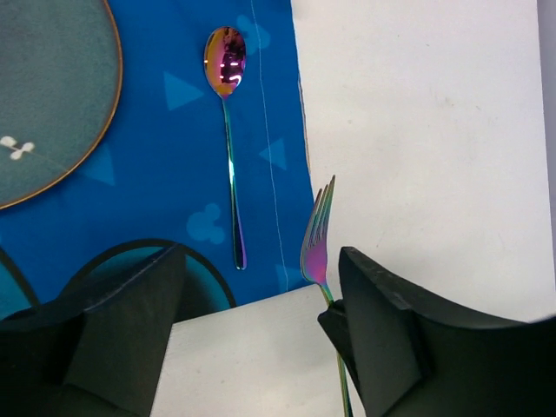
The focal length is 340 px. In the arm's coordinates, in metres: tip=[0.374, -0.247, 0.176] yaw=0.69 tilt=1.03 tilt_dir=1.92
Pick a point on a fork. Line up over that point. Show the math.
Fork: at (314, 249)
Going straight down, the gripper lands at: (179, 243)
Offset right in the image: about 0.038 m
Offset up in the image: about -0.001 m
Image right, in the arm's axes = (cos(yaw), sin(yaw)) = (cos(0.69), sin(0.69)) = (0.771, 0.637)
Image up, in the arm's axes = (-sin(yaw), cos(yaw)) = (-0.637, 0.771)
Move = offset right * image right + offset up * image up = 0.038 * (0.771, 0.637) + (-0.001) * (-0.637, 0.771) = (0.030, 0.023) m
New position = tip + move = (0.374, -0.247) + (0.030, 0.023) = (0.404, -0.224) m
Length of the move = sqrt(0.030^2 + 0.023^2) = 0.038 m
Already lined up (within 0.02 m)? 0.038 >= 0.02, so no
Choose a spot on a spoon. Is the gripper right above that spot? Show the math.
Spoon: at (224, 49)
Going straight down, the gripper lands at: (179, 243)
Offset right in the image: about 0.025 m
Offset up in the image: about 0.159 m
Image right, in the arm's axes = (cos(yaw), sin(yaw)) = (cos(0.69), sin(0.69)) = (0.771, 0.637)
Image up, in the arm's axes = (-sin(yaw), cos(yaw)) = (-0.637, 0.771)
Move = offset right * image right + offset up * image up = 0.025 * (0.771, 0.637) + 0.159 * (-0.637, 0.771) = (-0.082, 0.139) m
New position = tip + move = (0.374, -0.247) + (-0.082, 0.139) = (0.292, -0.108) m
Length of the move = sqrt((-0.082)^2 + 0.139^2) = 0.161 m
Lined up (within 0.02 m)? 0.161 >= 0.02, so no
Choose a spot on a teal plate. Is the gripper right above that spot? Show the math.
Teal plate: at (61, 51)
Going straight down, the gripper lands at: (179, 243)
Offset right in the image: about -0.089 m
Offset up in the image: about 0.134 m
Image right, in the arm's axes = (cos(yaw), sin(yaw)) = (cos(0.69), sin(0.69)) = (0.771, 0.637)
Image up, in the arm's axes = (-sin(yaw), cos(yaw)) = (-0.637, 0.771)
Move = offset right * image right + offset up * image up = -0.089 * (0.771, 0.637) + 0.134 * (-0.637, 0.771) = (-0.154, 0.047) m
New position = tip + move = (0.374, -0.247) + (-0.154, 0.047) = (0.220, -0.200) m
Length of the move = sqrt((-0.154)^2 + 0.047^2) = 0.161 m
Lined up (within 0.02 m)? 0.161 >= 0.02, so no
